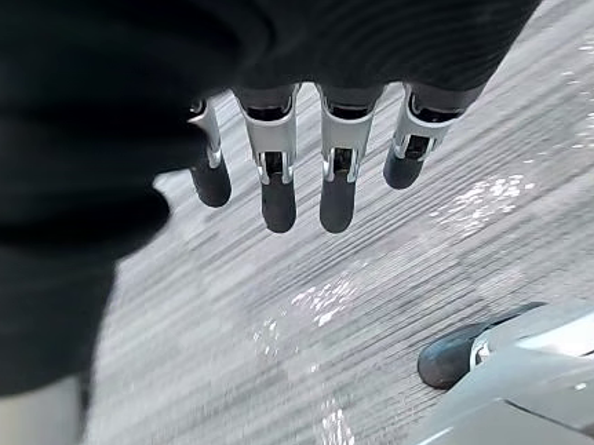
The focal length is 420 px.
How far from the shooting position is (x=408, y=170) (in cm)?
16.6

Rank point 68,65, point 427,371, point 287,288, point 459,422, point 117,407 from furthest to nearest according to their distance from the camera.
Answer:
1. point 117,407
2. point 287,288
3. point 427,371
4. point 459,422
5. point 68,65

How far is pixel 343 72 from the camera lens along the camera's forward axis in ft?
0.243

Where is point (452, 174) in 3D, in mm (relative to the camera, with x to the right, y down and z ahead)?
(211, -65, 559)

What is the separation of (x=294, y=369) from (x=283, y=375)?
0.068 feet

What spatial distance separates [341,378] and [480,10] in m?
0.580

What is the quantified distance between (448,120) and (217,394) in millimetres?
644

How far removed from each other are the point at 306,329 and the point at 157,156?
23.14 inches

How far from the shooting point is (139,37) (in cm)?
4.3

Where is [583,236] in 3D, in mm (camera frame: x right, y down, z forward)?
(344, 17, 489)

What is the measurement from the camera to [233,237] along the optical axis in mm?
687

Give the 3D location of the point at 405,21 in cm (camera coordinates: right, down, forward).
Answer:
(1.6, -3.0, 6.2)

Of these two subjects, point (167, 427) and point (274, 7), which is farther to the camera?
point (167, 427)

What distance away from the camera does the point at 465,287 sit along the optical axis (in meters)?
0.532

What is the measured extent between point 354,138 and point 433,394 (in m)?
0.490

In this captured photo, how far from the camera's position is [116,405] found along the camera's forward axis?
0.762 m

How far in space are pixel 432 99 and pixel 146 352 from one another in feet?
2.467

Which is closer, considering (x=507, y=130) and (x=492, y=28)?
(x=492, y=28)

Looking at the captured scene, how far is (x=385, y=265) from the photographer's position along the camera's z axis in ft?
1.892

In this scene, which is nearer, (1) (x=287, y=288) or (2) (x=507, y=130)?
(2) (x=507, y=130)

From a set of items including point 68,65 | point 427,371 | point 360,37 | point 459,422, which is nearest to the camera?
point 68,65

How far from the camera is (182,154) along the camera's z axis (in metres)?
0.055

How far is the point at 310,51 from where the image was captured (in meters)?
0.068
